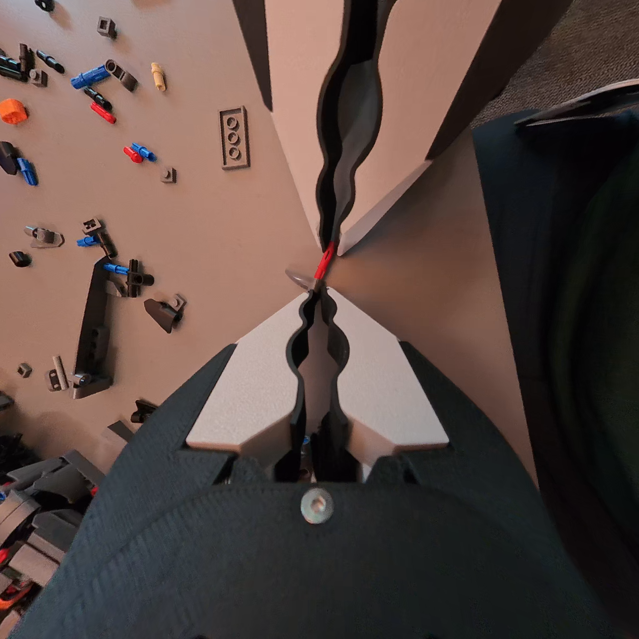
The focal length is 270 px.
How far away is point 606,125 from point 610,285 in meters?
0.156

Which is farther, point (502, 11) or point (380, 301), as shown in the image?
point (380, 301)

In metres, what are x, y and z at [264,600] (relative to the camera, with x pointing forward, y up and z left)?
(0.039, -0.041, 0.008)

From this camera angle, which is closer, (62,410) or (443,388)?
(443,388)

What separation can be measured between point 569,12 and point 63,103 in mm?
1223

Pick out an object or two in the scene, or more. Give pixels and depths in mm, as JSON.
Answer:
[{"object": "partly built grey model", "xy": [34, 501], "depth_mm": 158}, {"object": "tan pin", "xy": [158, 76], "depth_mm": 152}, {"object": "red pin", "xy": [324, 263], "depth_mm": 147}, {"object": "long dark beam", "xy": [93, 331], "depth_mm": 173}, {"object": "grey three-hole plate", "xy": [234, 137], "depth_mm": 153}]

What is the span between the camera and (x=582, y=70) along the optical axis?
2.393 feet

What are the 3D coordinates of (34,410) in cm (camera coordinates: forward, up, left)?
(19.6, -6.7, 20.8)

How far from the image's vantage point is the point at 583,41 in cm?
72.5

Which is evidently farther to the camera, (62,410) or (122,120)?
(62,410)

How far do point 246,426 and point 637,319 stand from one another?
0.180m

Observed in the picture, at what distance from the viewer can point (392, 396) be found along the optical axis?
7.5cm

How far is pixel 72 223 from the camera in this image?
0.578 ft

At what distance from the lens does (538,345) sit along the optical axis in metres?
0.187

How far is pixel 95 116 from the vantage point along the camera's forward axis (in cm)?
16.6

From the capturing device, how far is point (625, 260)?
134mm

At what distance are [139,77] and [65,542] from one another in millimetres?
272

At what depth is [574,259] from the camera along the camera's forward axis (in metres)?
0.162
